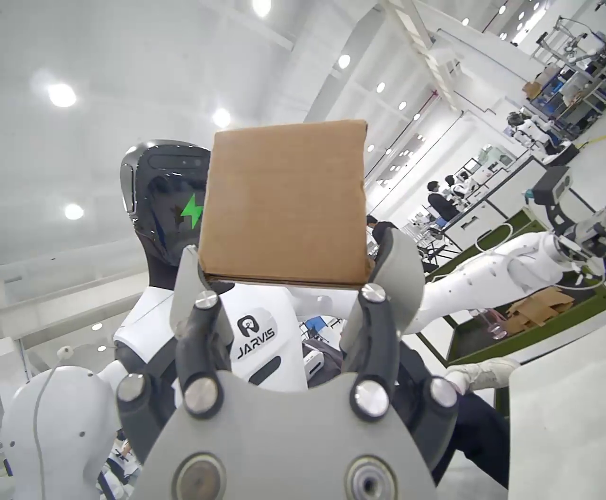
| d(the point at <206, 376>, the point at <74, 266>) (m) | 6.280 |
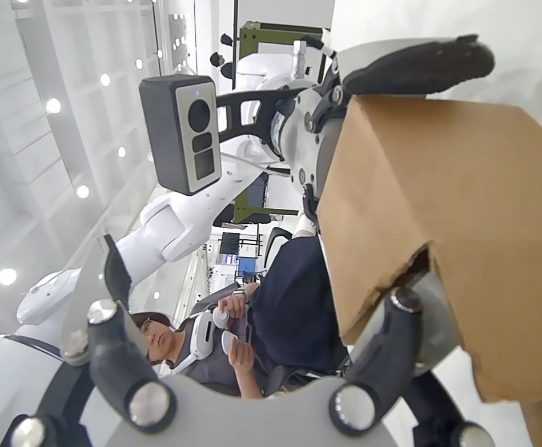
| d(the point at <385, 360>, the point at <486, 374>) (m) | 0.025 |
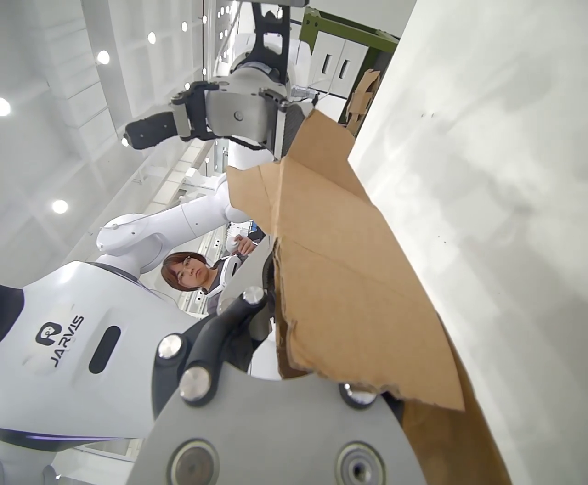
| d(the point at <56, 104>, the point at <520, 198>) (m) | 5.608 |
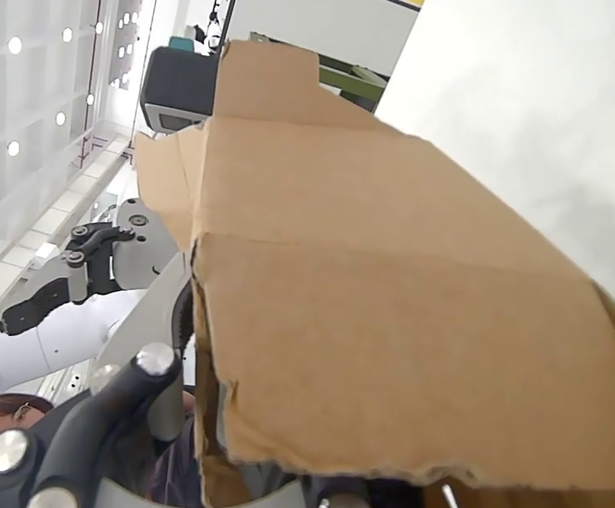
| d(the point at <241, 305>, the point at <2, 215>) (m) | 6.840 |
